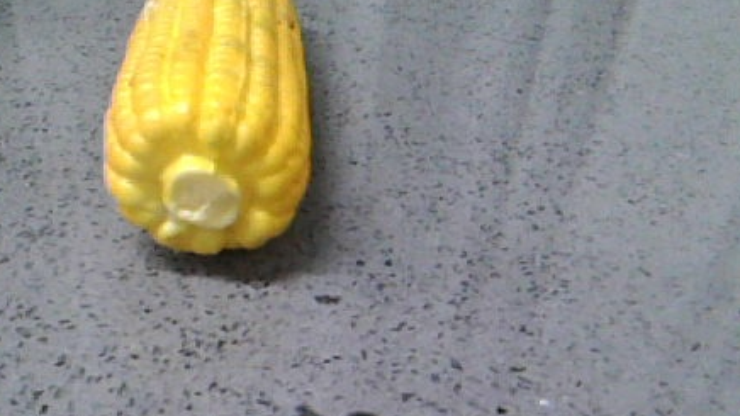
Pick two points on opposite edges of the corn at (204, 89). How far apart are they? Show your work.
Real size ≈ 4.8 cm
Edges: (114, 89), (306, 89)
Size in the image = 306 − 114 = 192 px
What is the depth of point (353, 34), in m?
0.337
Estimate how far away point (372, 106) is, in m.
0.289
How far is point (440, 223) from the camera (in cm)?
23.6
